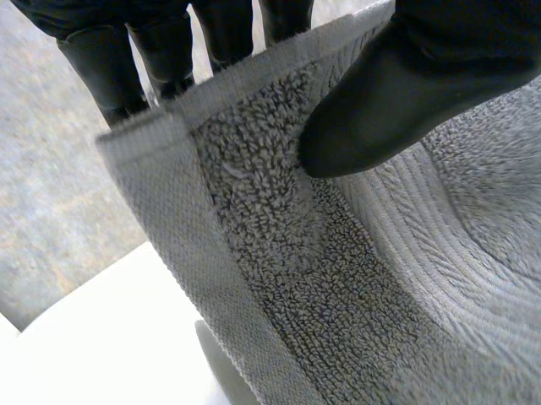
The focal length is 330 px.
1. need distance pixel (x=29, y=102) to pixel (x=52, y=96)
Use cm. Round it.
3
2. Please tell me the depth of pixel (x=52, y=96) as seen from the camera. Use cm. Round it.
50
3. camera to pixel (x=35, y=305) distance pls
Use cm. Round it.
52
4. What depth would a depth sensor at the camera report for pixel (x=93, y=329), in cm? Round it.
38
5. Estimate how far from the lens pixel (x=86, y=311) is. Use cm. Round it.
43
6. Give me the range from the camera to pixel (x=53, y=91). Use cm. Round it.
50
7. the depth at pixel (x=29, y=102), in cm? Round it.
49
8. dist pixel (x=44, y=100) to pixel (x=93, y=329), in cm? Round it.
35
